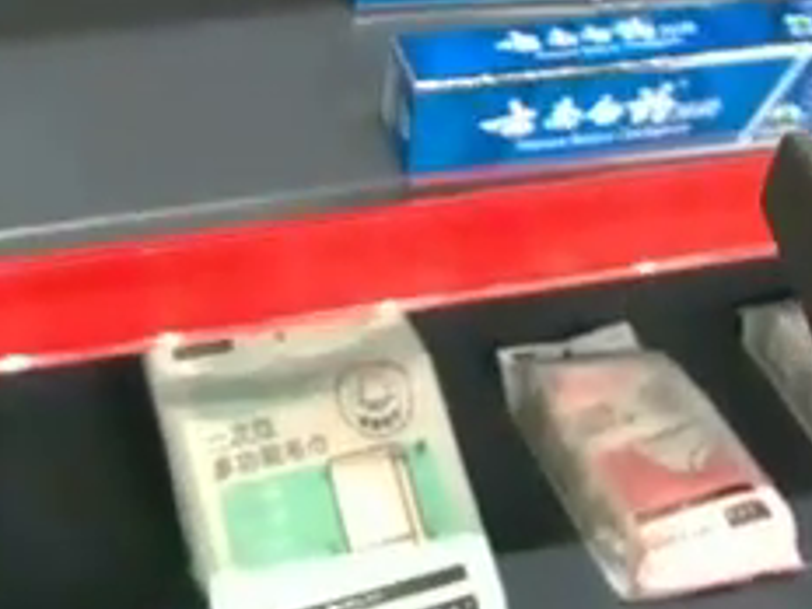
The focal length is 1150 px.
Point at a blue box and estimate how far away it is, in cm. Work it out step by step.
Pixel: (694, 75)
Edge pixels: (636, 11), (648, 151)
Span in the image = √((648 - 636)² + (151 - 11)²) = 141 px
Physical span ≈ 5.1 cm
Depth = focal length × physical span / span in the image = 1150 × 5.1 / 141 = 41.6 cm
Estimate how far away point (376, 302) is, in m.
0.415
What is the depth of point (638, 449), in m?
0.772
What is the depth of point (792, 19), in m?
0.417
